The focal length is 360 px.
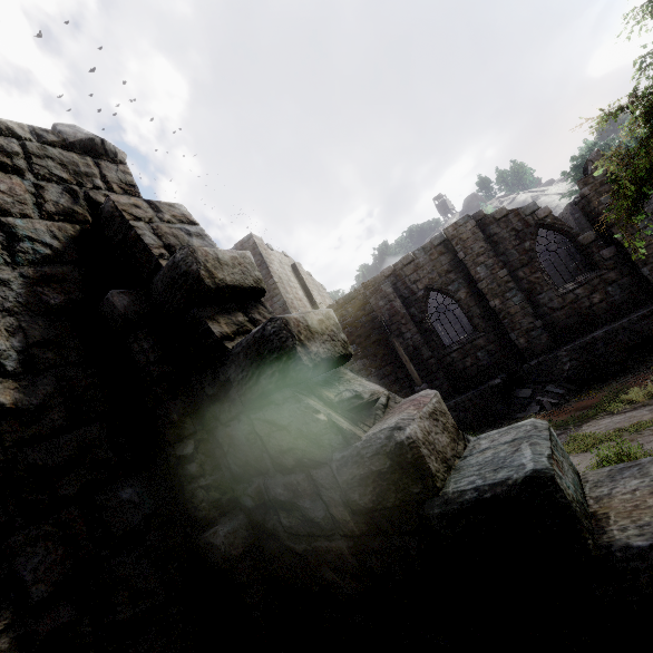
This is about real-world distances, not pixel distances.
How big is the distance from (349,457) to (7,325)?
2.63 meters

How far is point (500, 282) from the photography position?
16.2m

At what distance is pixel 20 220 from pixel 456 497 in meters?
3.93

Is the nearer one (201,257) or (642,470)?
(642,470)

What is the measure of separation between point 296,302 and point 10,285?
19.5m

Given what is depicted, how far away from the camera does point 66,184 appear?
11.5 feet

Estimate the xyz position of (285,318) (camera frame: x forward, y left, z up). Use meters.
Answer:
(2.44, 0.28, 0.05)

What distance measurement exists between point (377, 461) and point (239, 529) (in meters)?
1.36

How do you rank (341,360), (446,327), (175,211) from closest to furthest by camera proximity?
1. (341,360)
2. (175,211)
3. (446,327)

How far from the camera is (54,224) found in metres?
3.22

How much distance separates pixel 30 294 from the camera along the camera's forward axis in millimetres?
2775

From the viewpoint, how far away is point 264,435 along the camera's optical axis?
256 centimetres

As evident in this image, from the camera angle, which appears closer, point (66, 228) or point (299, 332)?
point (299, 332)

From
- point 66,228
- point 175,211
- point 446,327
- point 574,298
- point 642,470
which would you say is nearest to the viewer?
point 642,470

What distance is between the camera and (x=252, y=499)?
2701 mm

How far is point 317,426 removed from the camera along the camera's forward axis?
7.60 feet

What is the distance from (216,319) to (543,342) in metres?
16.4

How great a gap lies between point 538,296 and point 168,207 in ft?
54.2

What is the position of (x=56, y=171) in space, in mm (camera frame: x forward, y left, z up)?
(3512, 2672, 1531)

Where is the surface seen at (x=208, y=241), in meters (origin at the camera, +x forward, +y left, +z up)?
(3.63, 1.20, 0.86)

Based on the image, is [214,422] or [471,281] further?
[471,281]

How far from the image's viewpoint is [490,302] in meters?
16.3

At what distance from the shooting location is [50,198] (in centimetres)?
332
